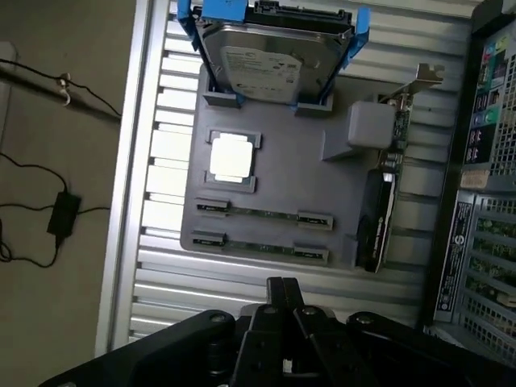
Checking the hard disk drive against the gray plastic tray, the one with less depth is the hard disk drive.
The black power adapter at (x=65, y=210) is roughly 9 cm across.
